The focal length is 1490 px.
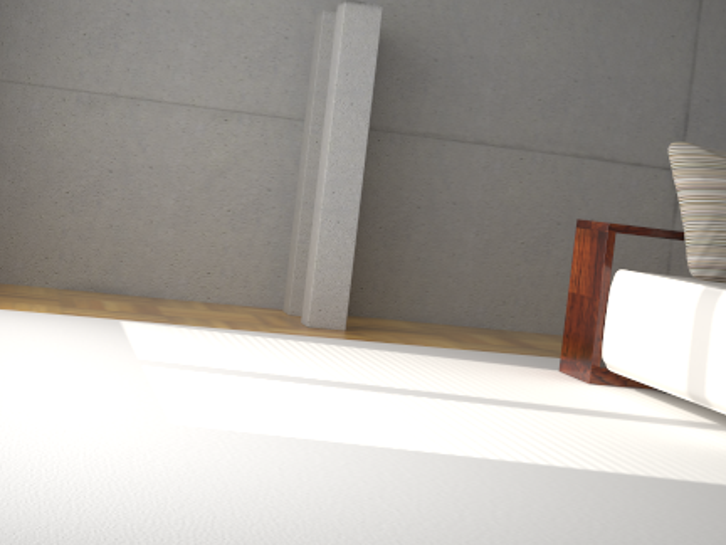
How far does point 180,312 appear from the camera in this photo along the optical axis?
7778 mm

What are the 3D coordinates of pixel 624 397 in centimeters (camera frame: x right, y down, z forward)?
(109, 52, 614)

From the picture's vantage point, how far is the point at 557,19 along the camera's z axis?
883 cm

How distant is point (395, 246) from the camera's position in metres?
8.73

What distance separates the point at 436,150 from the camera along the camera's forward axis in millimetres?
8733

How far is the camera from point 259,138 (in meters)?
8.52

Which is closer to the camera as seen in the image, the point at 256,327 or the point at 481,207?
the point at 256,327

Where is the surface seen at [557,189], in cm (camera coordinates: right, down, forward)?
(117, -50, 892)

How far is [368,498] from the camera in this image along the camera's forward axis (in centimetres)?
356

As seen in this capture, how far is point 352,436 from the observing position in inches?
175

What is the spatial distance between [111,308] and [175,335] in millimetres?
1005

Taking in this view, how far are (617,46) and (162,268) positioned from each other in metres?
3.02

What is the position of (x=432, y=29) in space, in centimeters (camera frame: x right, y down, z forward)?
(41, -142, 868)

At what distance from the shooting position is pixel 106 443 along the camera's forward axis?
393 centimetres

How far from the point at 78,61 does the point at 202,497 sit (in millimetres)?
5288

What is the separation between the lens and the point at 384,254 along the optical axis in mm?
8717

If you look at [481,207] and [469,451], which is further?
[481,207]

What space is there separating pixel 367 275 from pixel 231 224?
843 mm

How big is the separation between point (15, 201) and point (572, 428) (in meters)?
4.20

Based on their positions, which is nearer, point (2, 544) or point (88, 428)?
point (2, 544)

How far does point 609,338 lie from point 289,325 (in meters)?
1.95

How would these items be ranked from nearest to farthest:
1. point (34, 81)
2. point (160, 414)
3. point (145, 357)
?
point (160, 414) < point (145, 357) < point (34, 81)

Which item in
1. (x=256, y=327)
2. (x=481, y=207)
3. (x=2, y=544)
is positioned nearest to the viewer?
(x=2, y=544)
